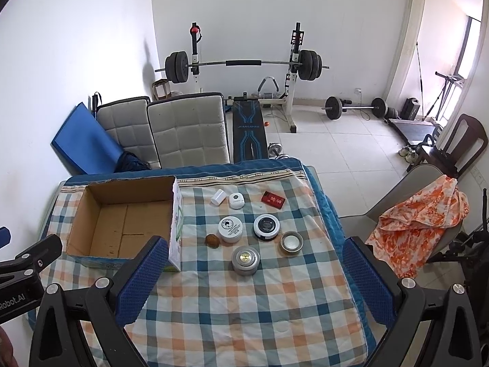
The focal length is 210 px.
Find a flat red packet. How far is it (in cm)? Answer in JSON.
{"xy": [273, 200], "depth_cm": 64.9}
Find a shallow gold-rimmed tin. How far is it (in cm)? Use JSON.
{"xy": [292, 242], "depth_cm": 54.7}
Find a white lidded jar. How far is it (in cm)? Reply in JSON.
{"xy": [230, 229], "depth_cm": 55.6}
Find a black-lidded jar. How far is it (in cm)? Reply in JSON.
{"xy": [266, 227], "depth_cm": 57.4}
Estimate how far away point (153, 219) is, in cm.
59.1
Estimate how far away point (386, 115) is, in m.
2.451
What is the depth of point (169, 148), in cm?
105.8
